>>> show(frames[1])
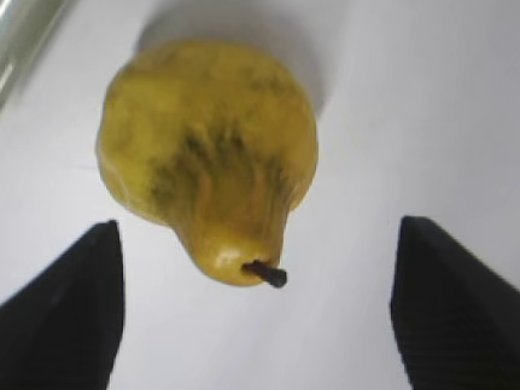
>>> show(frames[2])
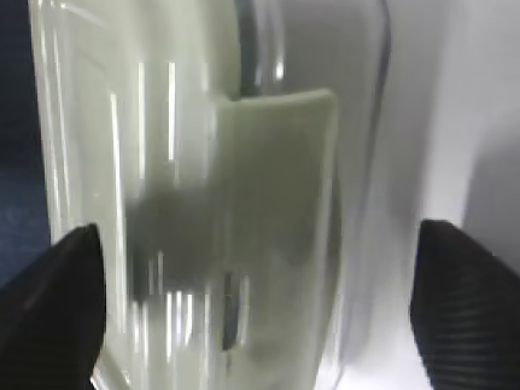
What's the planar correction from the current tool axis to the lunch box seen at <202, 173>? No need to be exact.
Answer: Roughly 1 cm to the left and 3 cm up.
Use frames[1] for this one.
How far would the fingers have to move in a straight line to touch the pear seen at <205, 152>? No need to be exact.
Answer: The gap is 6 cm.
